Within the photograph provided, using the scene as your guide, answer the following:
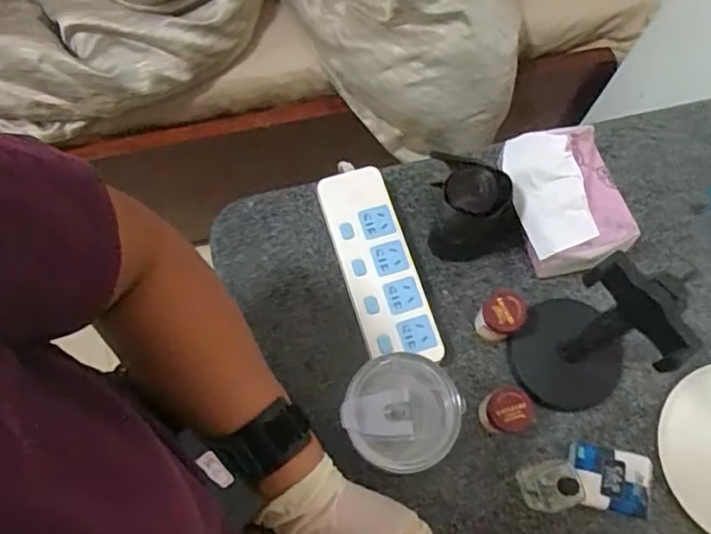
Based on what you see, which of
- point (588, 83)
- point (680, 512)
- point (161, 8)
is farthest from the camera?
point (588, 83)

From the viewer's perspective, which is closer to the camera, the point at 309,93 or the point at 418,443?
the point at 418,443

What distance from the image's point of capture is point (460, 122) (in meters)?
0.994

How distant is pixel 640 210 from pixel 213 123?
2.160 feet

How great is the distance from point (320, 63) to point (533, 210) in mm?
523

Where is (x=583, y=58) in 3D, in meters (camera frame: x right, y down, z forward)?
(0.421, -0.385, 1.079)

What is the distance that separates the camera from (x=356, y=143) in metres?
1.040

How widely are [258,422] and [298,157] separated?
0.722m

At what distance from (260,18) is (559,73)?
1.821 feet

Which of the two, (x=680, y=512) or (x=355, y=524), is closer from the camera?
(x=355, y=524)

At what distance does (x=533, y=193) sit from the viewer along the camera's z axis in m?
0.573

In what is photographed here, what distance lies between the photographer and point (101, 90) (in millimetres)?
870

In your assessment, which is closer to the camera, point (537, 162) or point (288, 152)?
point (537, 162)

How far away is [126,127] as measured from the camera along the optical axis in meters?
0.938

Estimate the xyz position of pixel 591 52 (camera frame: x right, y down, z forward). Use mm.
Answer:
(430, -391, 1064)

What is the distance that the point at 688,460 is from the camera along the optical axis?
1.841 feet

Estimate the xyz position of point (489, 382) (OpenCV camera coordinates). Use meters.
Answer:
(0.136, 0.117, 0.596)

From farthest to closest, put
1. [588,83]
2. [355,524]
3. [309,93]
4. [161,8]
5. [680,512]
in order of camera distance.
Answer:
[588,83] → [309,93] → [161,8] → [680,512] → [355,524]

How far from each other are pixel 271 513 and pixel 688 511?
0.408 m

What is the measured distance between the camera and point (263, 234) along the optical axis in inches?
25.27

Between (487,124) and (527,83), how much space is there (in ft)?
0.591

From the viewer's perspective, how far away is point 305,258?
63.4 centimetres

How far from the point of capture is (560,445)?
56.9 cm
